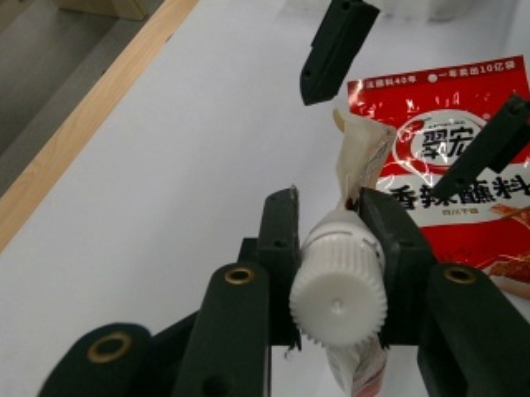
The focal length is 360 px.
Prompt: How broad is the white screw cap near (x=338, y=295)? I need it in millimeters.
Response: ~18 mm

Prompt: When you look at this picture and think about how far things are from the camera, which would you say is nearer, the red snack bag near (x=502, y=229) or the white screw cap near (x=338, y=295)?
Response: the white screw cap

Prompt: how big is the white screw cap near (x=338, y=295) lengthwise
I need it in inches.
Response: ~1.3 in

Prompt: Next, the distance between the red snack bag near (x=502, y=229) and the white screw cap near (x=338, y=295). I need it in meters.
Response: ~0.228 m

